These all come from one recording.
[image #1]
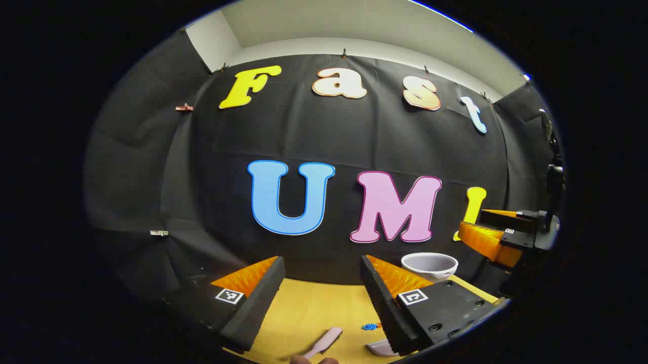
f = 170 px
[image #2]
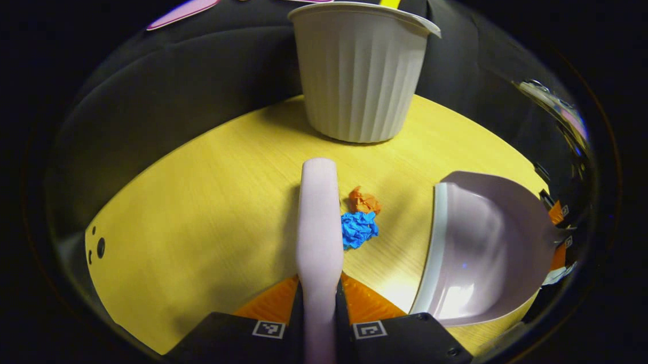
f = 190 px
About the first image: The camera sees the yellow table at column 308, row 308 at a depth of 0.461m.
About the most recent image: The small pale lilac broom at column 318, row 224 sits 0.123m from the camera.
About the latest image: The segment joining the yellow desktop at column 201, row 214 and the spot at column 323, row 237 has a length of 0.169m.
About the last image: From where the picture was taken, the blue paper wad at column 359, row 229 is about 0.162m away.
